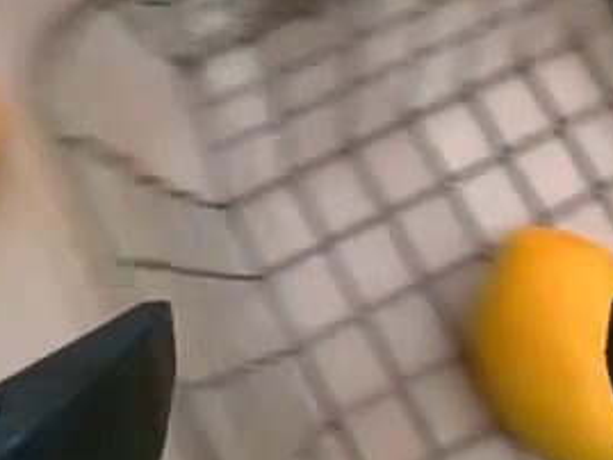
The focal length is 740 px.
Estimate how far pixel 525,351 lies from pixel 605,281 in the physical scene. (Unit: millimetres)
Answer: 33 millimetres
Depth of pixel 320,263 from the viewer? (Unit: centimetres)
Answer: 27 centimetres
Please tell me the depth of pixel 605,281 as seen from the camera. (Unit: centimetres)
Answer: 23 centimetres
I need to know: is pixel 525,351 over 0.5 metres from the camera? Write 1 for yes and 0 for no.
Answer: 0
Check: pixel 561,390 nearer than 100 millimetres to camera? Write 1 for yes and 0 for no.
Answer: 0
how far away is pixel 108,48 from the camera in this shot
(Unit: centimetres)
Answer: 29 centimetres
